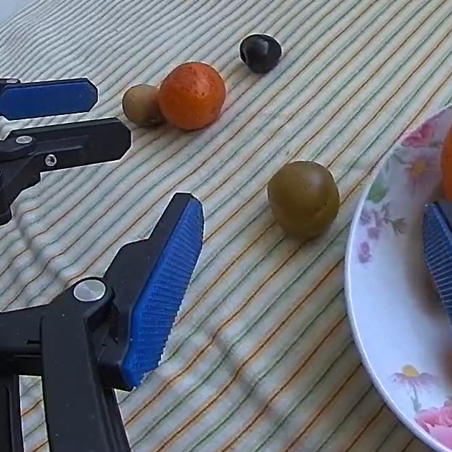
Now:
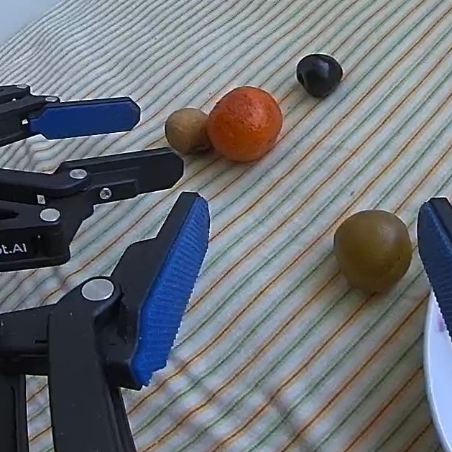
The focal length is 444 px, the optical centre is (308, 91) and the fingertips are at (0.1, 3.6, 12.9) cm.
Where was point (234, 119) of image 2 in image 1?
[180, 87]
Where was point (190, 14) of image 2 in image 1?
[149, 7]
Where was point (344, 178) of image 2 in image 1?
[280, 140]
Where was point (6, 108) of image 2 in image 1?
out of view
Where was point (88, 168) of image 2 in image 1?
[36, 135]
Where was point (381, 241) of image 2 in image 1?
[307, 186]
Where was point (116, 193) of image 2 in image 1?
[62, 160]
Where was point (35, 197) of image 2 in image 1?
out of view
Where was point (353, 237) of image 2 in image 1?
[282, 186]
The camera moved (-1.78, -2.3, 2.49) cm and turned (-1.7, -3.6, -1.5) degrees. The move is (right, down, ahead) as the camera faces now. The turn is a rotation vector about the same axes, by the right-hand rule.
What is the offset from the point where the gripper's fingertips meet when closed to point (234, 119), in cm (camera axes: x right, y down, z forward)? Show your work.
Same point in image 1: (180, 87)
Lens distortion: small
With the camera's turn undone = (180, 87) rotated by (1.7, 3.6, 1.5) degrees = (210, 71)
Parallax in y = 71 - 119 = -48 px
Pixels from centre = 71 - 91 = -20 px
Depth = (focal length * move down - pixels from centre * move ahead) / parallax = (444 * (-2.3) - (-20) * 2.49) / (-48) = (-1021.2 - (-49.8)) / (-48) = -971.4 / (-48) = 20.2 cm
Right of the camera = (x - centre x) * depth / focal length = (234 - 308) * 20.2 / 444 = -3.4 cm
Down from the camera = (y - centre y) * depth / focal length = (119 - 91) * 20.2 / 444 = 1.3 cm
Offset = (right, down, depth) - fingertips = (-3.4, 1.3, 20.2) - (0.1, 3.6, 12.9) = (-3.5, -2.3, 7.3) cm
Between the fingers? no
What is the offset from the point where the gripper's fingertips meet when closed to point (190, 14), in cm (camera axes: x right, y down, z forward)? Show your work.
Same point in image 1: (149, 7)
Lens distortion: too large to triangulate
Depth ≈ 31.4 cm
Right of the camera ≈ -8.6 cm
Down from the camera ≈ -5.6 cm
Offset = (right, down, depth) - fingertips = (-8.6, -5.6, 31.4) - (0.1, 3.6, 12.9) = (-8.7, -9.2, 18.5) cm
Between the fingers? no
